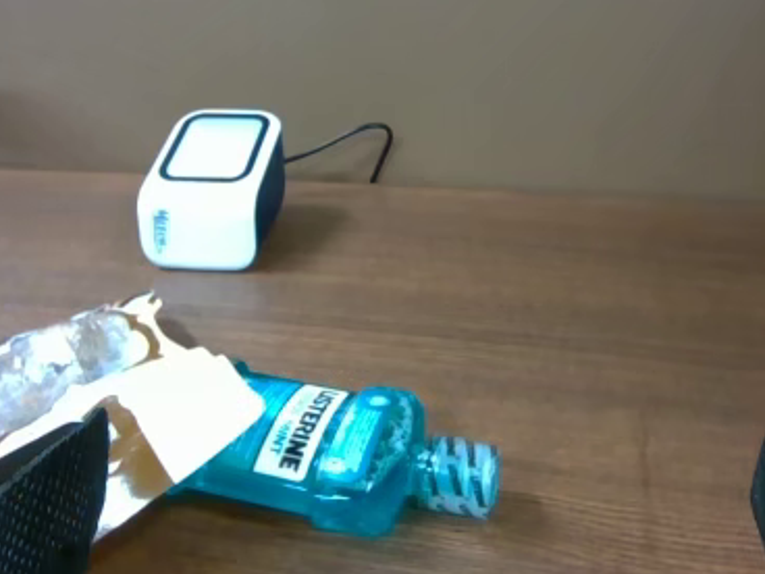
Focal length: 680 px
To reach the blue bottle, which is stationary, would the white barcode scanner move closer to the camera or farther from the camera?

Closer

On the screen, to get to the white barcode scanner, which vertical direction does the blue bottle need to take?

Up

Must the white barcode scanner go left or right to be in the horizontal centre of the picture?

Right

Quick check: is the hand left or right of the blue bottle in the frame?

Right

